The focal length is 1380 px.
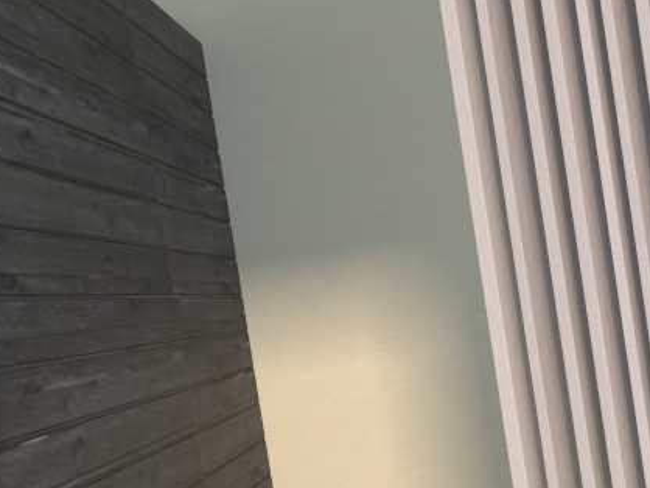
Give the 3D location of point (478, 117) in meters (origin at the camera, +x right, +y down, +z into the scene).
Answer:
(0.14, -0.12, 1.30)

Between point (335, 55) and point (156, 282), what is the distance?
1.49 m

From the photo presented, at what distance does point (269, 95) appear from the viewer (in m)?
4.91

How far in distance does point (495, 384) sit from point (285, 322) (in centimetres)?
77

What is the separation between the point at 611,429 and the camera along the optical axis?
1.27m

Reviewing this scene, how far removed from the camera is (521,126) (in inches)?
51.7

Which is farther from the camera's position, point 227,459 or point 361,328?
point 361,328

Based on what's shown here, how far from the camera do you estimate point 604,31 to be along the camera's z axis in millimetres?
1314

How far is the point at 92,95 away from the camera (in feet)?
11.1

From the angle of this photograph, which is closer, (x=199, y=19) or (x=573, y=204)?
(x=573, y=204)

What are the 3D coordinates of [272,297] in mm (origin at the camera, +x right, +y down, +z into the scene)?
(-179, 189, 4884)

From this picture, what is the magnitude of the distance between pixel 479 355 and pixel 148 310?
5.20 ft

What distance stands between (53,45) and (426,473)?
226 cm

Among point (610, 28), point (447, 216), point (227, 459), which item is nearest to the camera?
point (610, 28)

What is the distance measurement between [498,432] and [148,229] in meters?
1.65

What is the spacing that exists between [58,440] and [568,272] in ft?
5.35

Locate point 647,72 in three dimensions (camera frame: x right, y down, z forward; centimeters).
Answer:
(30, -16, 128)

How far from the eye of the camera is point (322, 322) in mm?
4859

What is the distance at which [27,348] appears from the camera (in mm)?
2625

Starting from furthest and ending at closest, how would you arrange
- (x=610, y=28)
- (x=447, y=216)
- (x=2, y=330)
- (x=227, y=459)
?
(x=447, y=216), (x=227, y=459), (x=2, y=330), (x=610, y=28)

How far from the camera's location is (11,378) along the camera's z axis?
8.26 feet

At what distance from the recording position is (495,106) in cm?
129
